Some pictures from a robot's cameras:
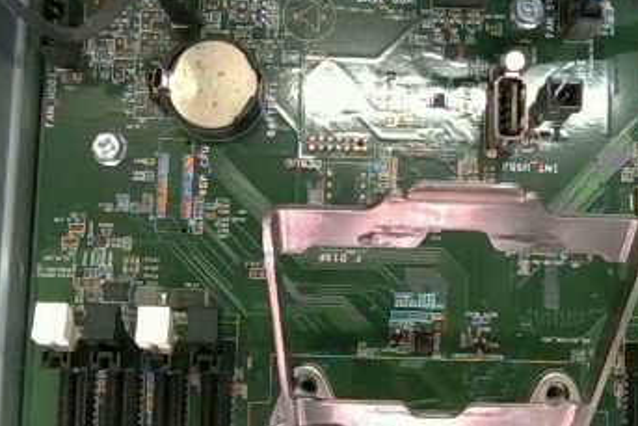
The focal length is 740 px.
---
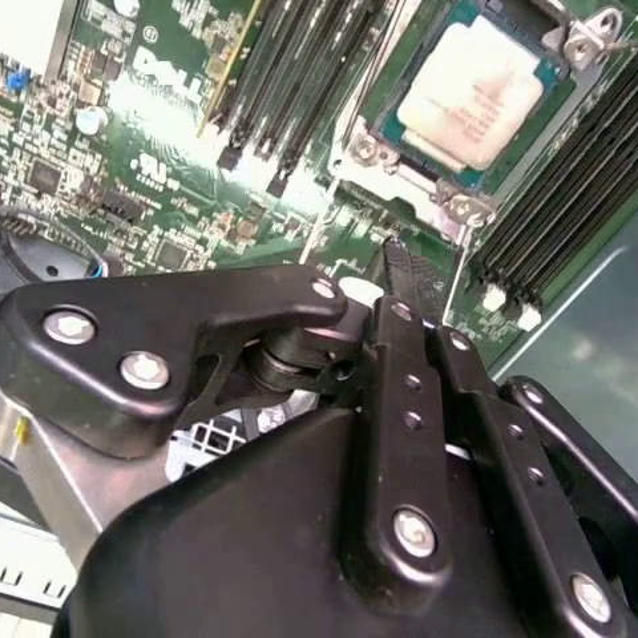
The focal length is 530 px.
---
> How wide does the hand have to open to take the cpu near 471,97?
0.044 meters
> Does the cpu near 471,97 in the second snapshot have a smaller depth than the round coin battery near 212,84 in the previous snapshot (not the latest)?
no
